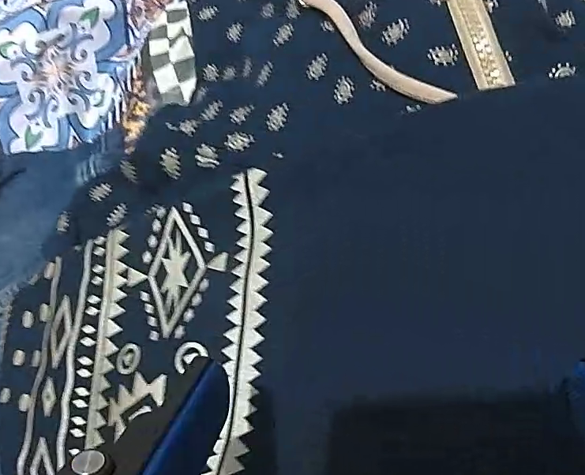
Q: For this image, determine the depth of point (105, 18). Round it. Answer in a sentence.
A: Its depth is about 0.33 m.
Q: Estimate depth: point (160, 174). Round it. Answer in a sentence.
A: Its depth is about 0.20 m.
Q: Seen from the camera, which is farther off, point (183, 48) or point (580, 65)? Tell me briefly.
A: Point (183, 48).
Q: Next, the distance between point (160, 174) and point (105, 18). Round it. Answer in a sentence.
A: I'd say 0.22 m.
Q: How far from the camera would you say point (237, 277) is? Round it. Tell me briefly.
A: Around 0.16 m.
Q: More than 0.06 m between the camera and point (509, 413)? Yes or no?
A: Yes
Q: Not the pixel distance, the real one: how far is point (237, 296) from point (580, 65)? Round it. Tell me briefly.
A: ~0.15 m
